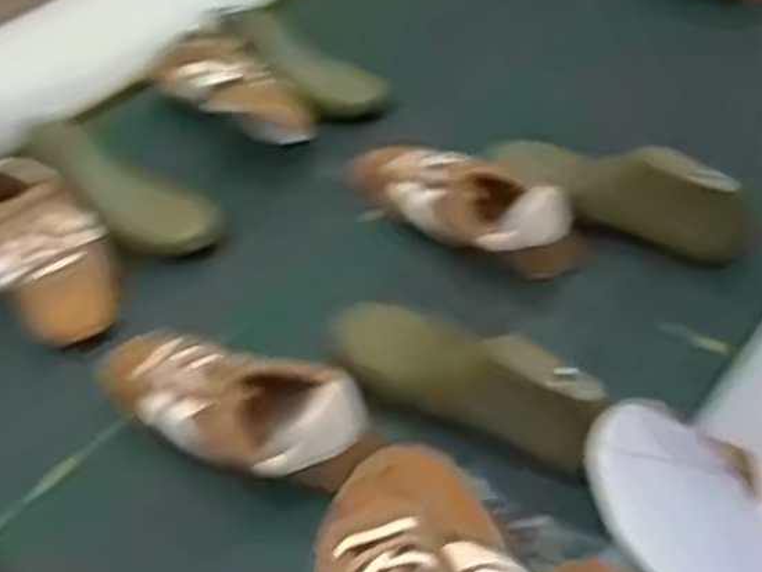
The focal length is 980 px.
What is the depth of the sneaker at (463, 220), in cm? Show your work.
Opposite edges: (350, 163), (578, 249)
Actual size across the view ≈ 24.6 cm
Size in pixels = √((578 − 350)² + (249 − 163)²) = 244 px
Distance from the camera = focal length × actual size ÷ size in pixels = 980 × 24.6 ÷ 244 = 98.8 cm
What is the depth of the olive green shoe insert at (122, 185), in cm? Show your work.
Opposite edges: (24, 137), (214, 246)
Actual size across the view ≈ 23.0 cm
Size in pixels = √((214 − 24)² + (246 − 137)²) = 219 px
Distance from the camera = focal length × actual size ÷ size in pixels = 980 × 23.0 ÷ 219 = 102.9 cm
